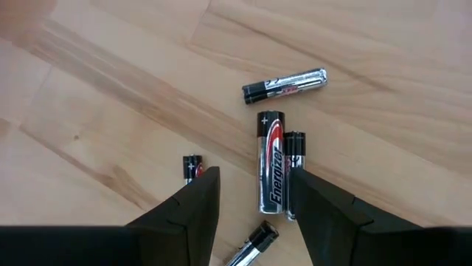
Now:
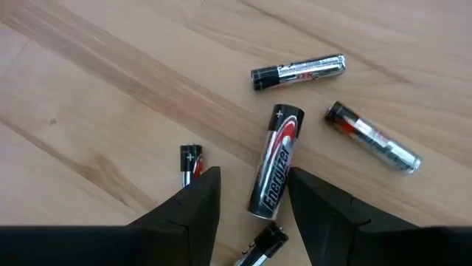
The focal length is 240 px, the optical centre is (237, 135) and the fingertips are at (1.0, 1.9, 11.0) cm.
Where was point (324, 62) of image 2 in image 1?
[307, 76]
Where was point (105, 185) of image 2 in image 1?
[122, 190]
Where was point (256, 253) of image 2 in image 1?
[250, 248]
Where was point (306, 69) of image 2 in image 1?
[291, 84]
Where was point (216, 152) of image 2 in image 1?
[214, 160]
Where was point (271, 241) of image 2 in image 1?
[262, 238]
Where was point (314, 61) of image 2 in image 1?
[298, 76]
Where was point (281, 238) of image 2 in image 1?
[271, 235]
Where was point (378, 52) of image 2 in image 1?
[361, 63]
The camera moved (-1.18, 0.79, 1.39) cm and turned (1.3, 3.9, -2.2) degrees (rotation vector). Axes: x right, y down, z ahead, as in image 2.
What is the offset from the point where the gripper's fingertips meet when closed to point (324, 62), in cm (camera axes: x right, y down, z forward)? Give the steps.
Match in image 1: (307, 76)
Lens distortion: small
Without the rotation = (307, 76) rotated by (-1.3, -3.9, 2.2) degrees = (291, 85)
Parallax in x = 291 − 324 = -33 px
Pixels from centre = 291 − 237 = 54 px
Depth = (focal length × move right − pixels from centre × move ahead) / parallax = (240 × (-1.18) − 54 × 1.39) / (-33) = (-283.2 − 75.06) / (-33) = -358.26 / (-33) = 10.9 cm
Right of the camera = (x − centre x) × depth / focal length = (324 − 237) × 10.9 / 240 = 4.0 cm
Down from the camera = (y − centre y) × depth / focal length = (62 − 135) × 10.9 / 240 = -3.3 cm
Offset = (right, down, depth) − fingertips = (4.0, -3.3, 10.9) − (1.0, 1.9, 11.0) = (3.0, -5.2, -0.1) cm
Would closing now pinch that exact spot? no
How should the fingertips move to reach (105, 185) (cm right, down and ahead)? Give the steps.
Match in image 1: (122, 190)
Lens distortion: small
Without the rotation = (122, 190) rotated by (-1.3, -3.9, 2.2) degrees = (98, 193)
Parallax in y = 193 − 185 = 8 px, too small to triangulate
Estimated depth ≈ 11.9 cm
Right of the camera = (x − centre x) × depth / focal length = (105 − 237) × 11.9 / 240 = -6.5 cm
Down from the camera = (y − centre y) × depth / focal length = (185 − 135) × 11.9 / 240 = 2.5 cm
Offset = (right, down, depth) − fingertips = (-6.5, 2.5, 11.9) − (1.0, 1.9, 11.0) = (-7.5, 0.6, 0.9) cm
Would closing now pinch that exact spot? no
